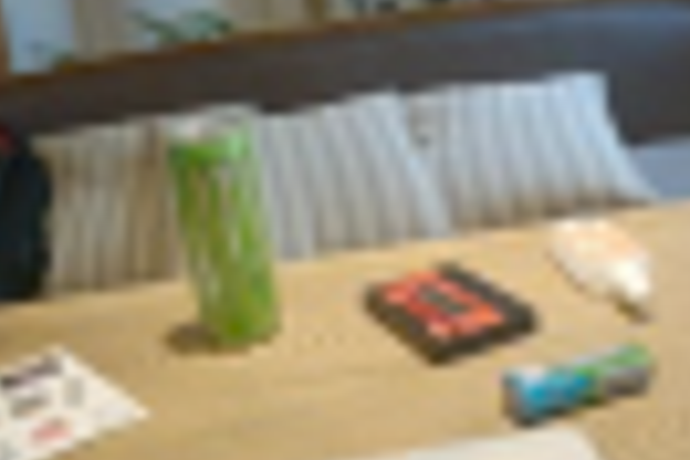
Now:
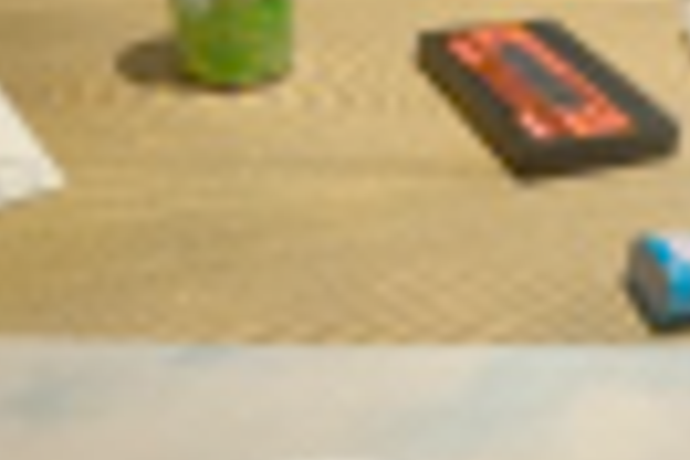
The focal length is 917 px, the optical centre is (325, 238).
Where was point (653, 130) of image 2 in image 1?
[519, 318]
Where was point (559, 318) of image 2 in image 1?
[463, 429]
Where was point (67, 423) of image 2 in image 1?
out of view
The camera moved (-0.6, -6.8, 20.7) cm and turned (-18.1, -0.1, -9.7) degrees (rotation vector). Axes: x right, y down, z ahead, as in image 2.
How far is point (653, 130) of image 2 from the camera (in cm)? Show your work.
Same point in image 1: (519, 318)
Lens distortion: too large to triangulate
Depth by eye ≈ 36.9 cm
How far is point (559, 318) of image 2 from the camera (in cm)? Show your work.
Same point in image 1: (463, 429)
Lens distortion: small
Without the rotation = (463, 429) rotated by (18.1, 0.1, 9.7) degrees = (453, 158)
Disparity in y = 158 − 318 = -160 px
Pixels from centre = 158 − 238 = -80 px
Depth = (focal length × move down − pixels from centre × move ahead) ÷ disparity = (917 × (-6.8) − (-80) × 20.7) ÷ (-160) = (-6235.6 − (-1656)) ÷ (-160) = -4579.6 ÷ (-160) = 28.6 cm
